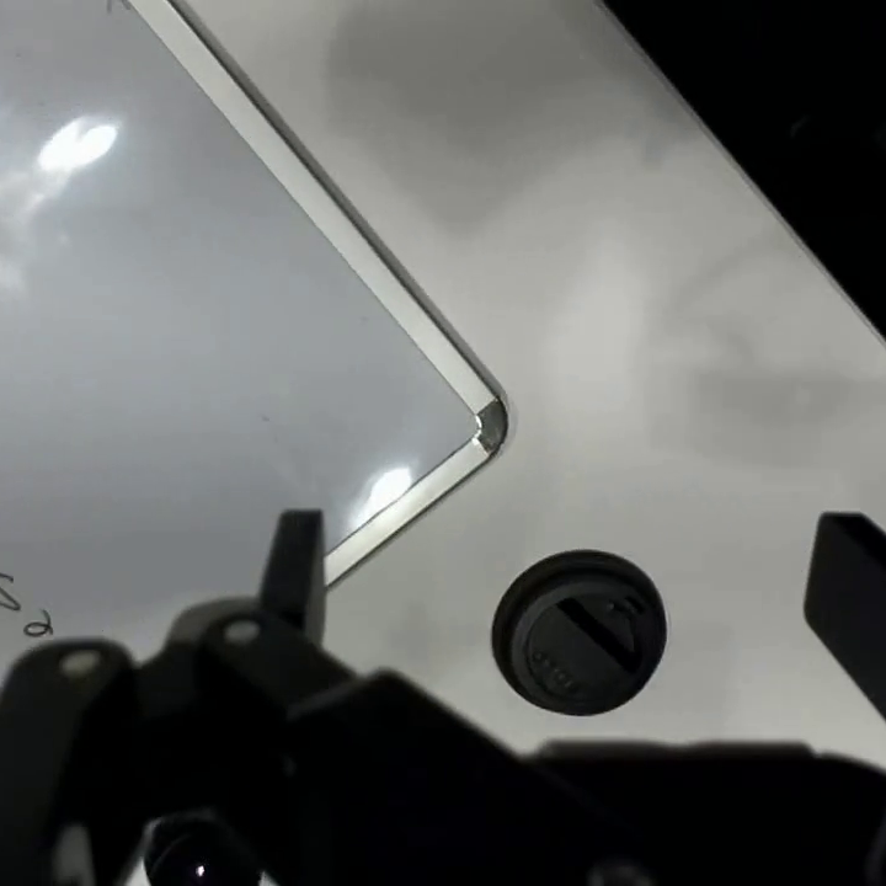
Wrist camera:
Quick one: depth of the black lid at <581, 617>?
roughly 42.0 centimeters
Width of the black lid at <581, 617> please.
roughly 8.0 centimeters
